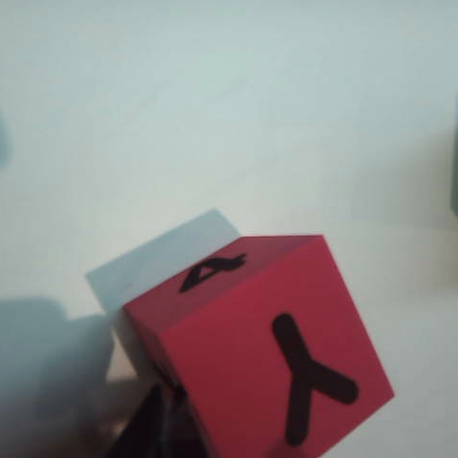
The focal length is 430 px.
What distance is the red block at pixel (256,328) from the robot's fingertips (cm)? 2.7 cm
